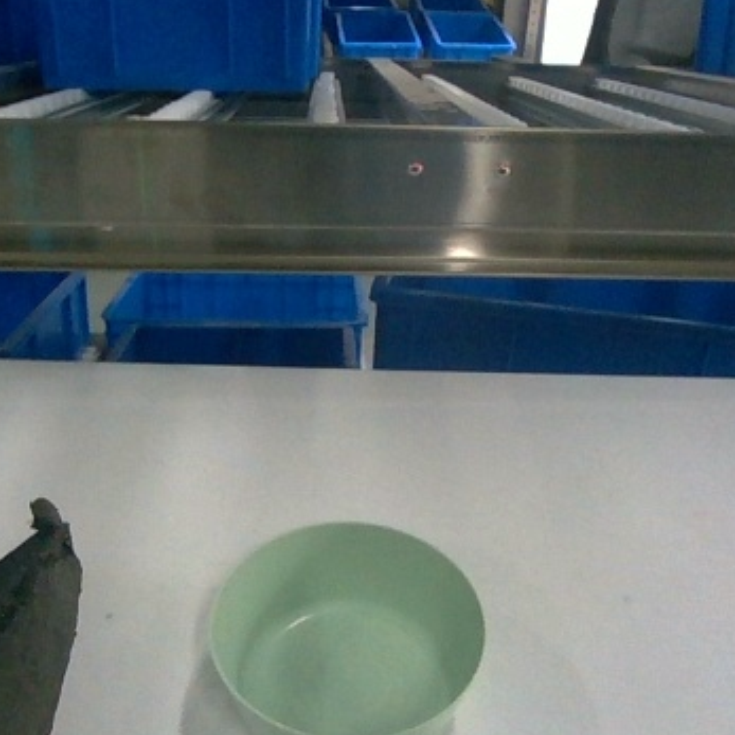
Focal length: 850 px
(1) gripper to the green bowl: go left or go right? Answer in a sentence.
Solution: I'd say left.
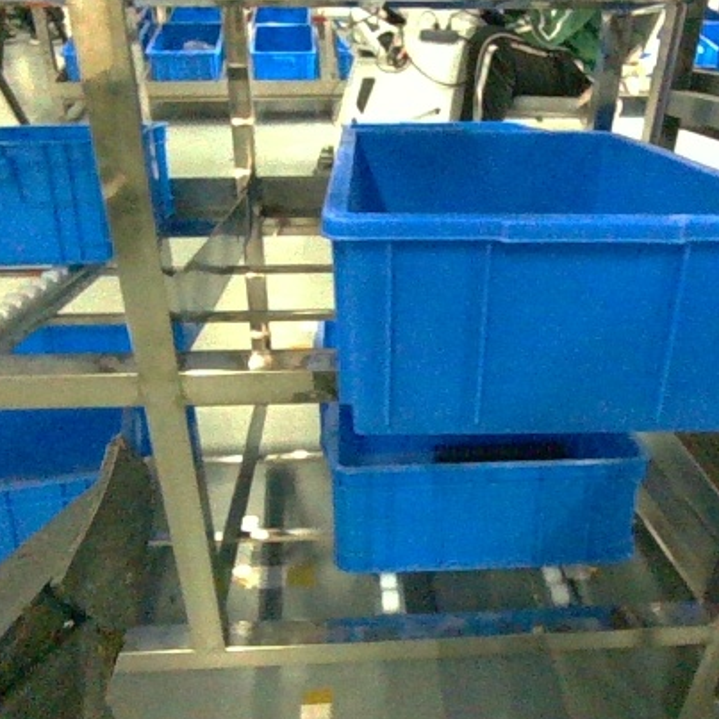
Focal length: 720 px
(2) gripper to the large blue crate at pixel x=539, y=280: go left or go right? Answer in a sentence.
Solution: I'd say right.
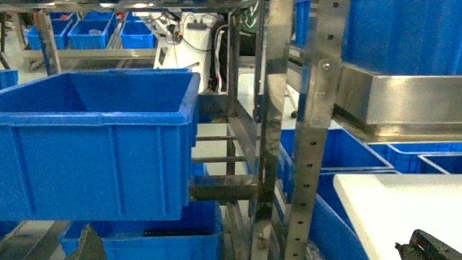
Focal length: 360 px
(3) gripper to the large blue crate at pixel x=89, y=145: go left or go right? Answer in a sentence.
Solution: I'd say left.
